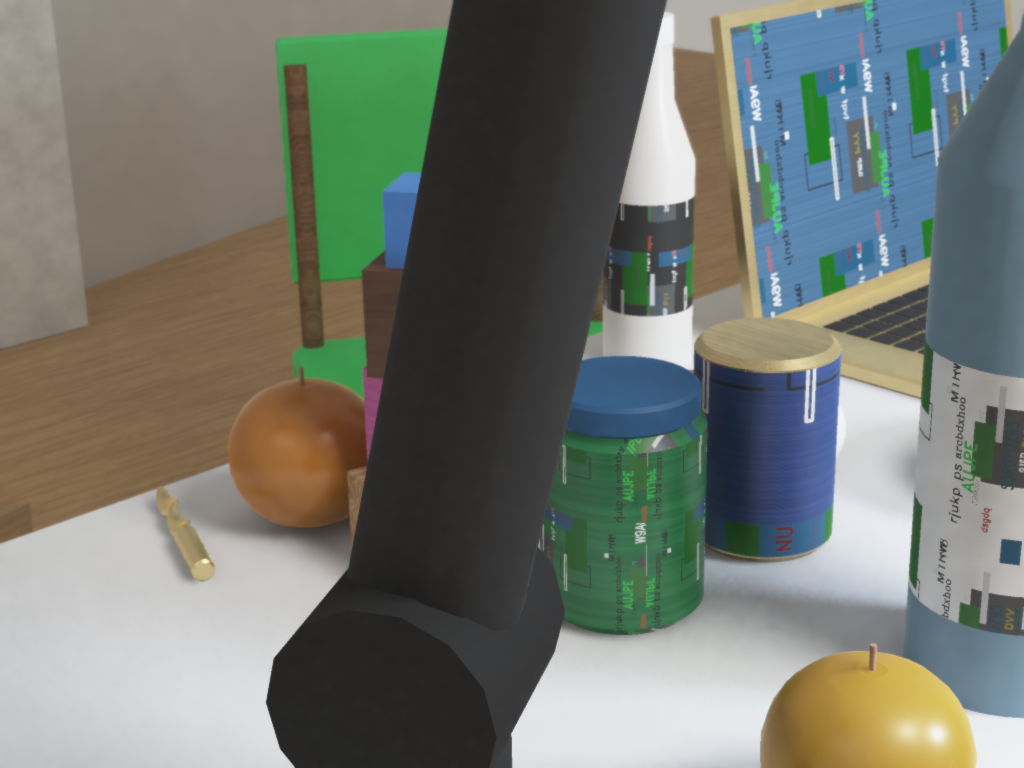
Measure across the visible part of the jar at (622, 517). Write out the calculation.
Real size ~ 13.2 cm
Endpoints: (620, 634), (626, 356)
Apparent size = sqrt((626 - 620)**2 + (634 - 356)**2) = 278 px
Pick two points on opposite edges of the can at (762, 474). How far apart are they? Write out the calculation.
Real size ~ 12.5 cm
Endpoints: (759, 561), (769, 318)
Apparent size = sqrt((769 - 759)**2 + (561 - 318)**2) = 243 px
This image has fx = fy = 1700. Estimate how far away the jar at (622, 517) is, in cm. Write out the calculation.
Distance = focal length * real size / apparent size = 1700 * 13.2 / 278 = 80.7 cm
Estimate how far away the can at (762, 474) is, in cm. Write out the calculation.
Distance = focal length * real size / apparent size = 1700 * 12.5 / 243 = 87.4 cm
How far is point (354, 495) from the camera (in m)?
0.87
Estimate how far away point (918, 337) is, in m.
1.15
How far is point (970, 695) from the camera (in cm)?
73.3
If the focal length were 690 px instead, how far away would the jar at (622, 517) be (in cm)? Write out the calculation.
Distance = focal length * real size / apparent size = 690 * 13.2 / 278 = 32.8 cm
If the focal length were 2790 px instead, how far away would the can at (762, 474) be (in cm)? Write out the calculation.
Distance = focal length * real size / apparent size = 2790 * 12.5 / 243 = 143.5 cm
